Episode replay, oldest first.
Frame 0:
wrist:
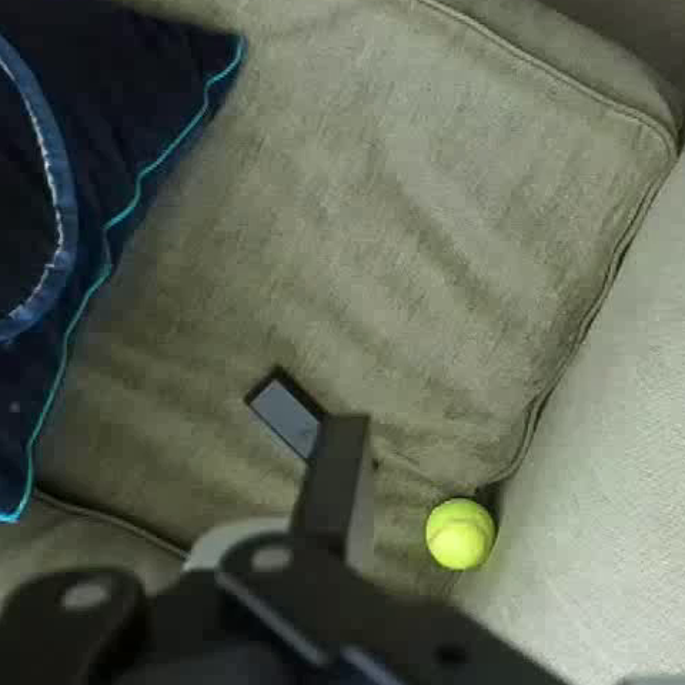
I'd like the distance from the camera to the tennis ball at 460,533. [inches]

Approx. 24.0 inches

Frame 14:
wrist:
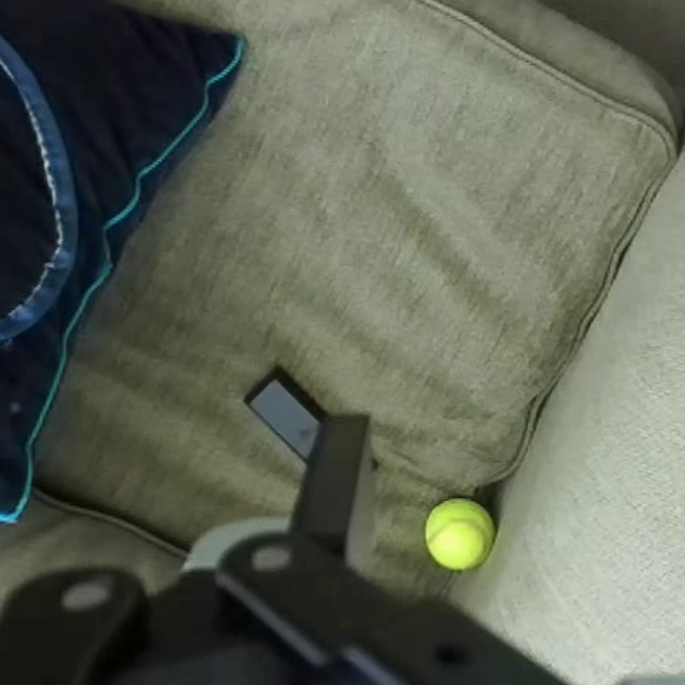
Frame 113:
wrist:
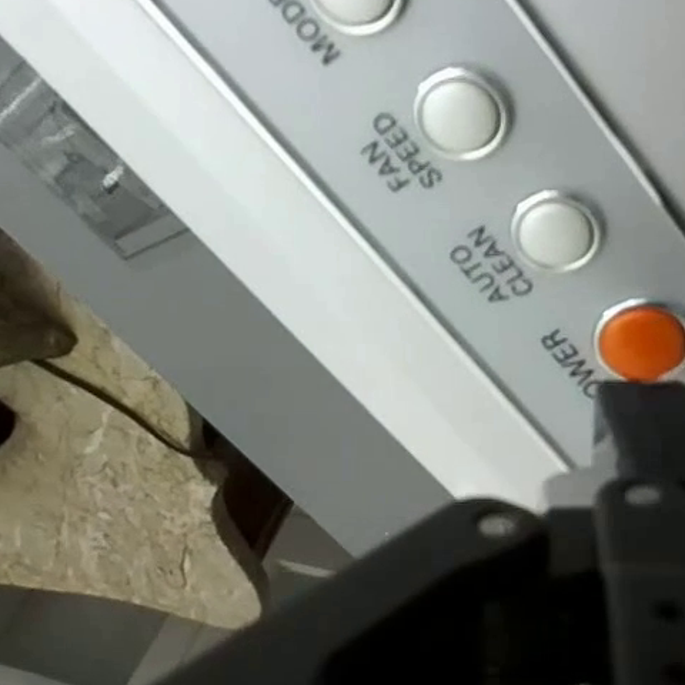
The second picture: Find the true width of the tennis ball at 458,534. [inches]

Approx. 1.7 inches

